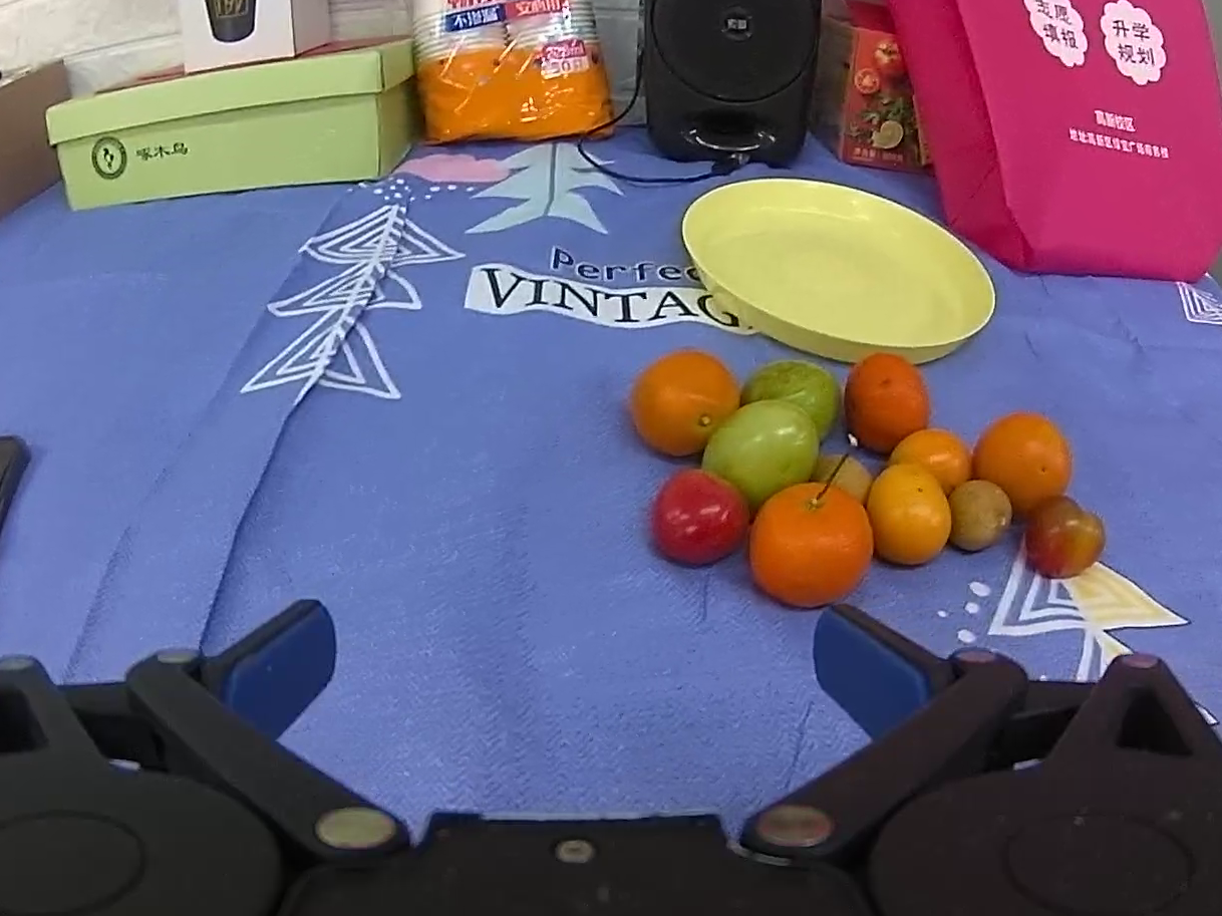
Who's closer to the camera, the orange at pixel (808, 547) or the yellow plate at pixel (836, 271)?

the orange

Which is nearer to the camera, would you say: the small red fruit at pixel (696, 516) or the blue cloth at pixel (351, 397)?

the small red fruit

i wonder if the small red fruit at pixel (696, 516) is wider than 2 cm
True or false?

true

